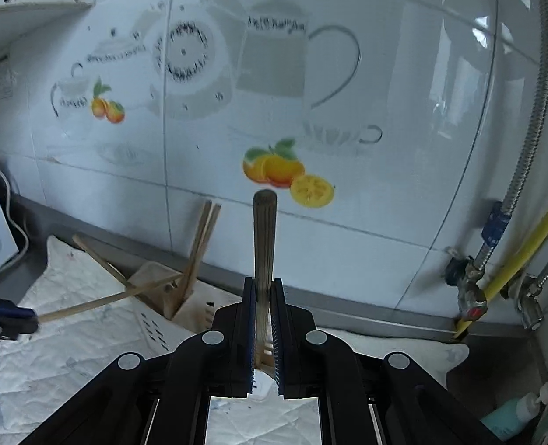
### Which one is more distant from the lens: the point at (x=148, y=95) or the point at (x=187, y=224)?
the point at (x=187, y=224)

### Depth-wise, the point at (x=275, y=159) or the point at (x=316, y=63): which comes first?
the point at (x=316, y=63)

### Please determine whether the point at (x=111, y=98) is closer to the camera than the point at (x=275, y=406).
yes

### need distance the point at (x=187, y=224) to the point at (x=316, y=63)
24.7 cm

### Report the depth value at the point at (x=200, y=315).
31.6 cm

